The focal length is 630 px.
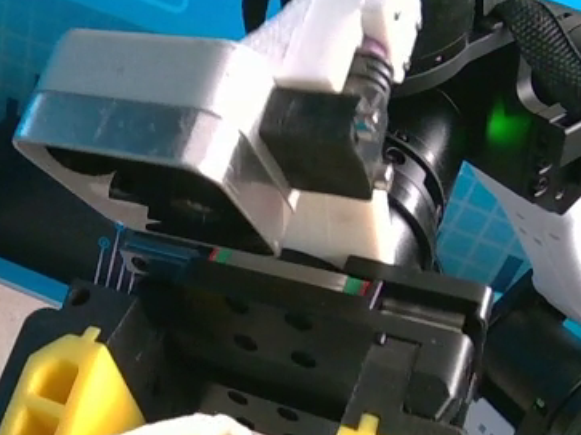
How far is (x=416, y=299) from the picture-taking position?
0.143 meters

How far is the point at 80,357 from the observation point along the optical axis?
14.0 centimetres

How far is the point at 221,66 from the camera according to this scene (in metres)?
0.100

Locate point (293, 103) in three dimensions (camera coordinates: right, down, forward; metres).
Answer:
(0.000, -0.019, 0.107)

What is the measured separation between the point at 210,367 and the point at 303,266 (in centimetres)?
4.7

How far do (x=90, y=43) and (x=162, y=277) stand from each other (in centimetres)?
7.0

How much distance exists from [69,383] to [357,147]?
90 millimetres

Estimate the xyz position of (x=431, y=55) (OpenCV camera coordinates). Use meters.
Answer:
(0.039, -0.045, 0.180)

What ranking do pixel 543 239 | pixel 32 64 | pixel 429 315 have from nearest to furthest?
pixel 429 315, pixel 543 239, pixel 32 64

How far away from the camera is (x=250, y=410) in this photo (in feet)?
0.581

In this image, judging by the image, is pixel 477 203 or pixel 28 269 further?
pixel 28 269

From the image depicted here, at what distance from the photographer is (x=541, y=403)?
40.7 cm

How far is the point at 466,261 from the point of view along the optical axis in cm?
87.7

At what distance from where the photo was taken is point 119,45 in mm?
106

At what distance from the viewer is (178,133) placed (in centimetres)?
9.8

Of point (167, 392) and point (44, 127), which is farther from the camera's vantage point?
point (167, 392)

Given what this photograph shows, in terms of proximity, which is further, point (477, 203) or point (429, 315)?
point (477, 203)

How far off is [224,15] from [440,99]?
588 millimetres

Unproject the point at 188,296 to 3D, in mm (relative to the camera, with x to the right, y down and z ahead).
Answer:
(-25, 20, 151)

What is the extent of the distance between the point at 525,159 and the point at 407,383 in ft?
0.407

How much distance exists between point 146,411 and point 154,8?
27.18 inches

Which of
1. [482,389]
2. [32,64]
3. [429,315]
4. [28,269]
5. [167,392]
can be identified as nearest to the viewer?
[429,315]

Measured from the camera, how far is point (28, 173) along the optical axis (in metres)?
0.889
